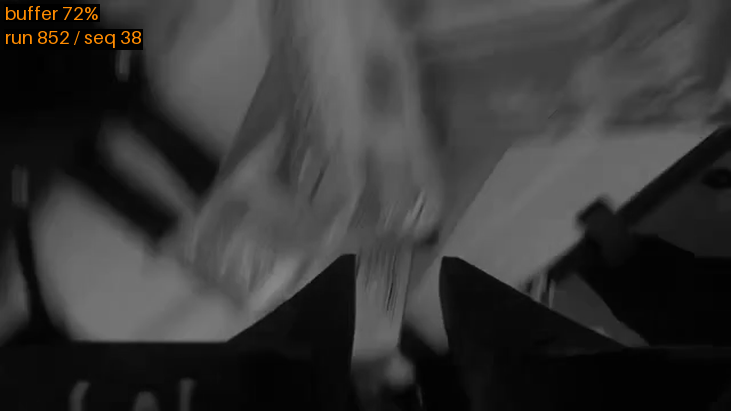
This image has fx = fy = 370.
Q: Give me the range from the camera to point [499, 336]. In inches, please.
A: About 2.7 inches
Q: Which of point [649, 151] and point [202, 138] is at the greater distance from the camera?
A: Point [649, 151]
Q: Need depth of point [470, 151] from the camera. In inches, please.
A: About 10.0 inches
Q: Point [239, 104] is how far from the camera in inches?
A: About 9.1 inches
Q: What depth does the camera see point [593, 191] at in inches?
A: About 10.9 inches
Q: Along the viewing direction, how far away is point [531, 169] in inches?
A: About 10.5 inches
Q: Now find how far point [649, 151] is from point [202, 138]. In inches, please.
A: About 12.4 inches
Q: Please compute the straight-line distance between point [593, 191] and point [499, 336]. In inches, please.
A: About 10.1 inches
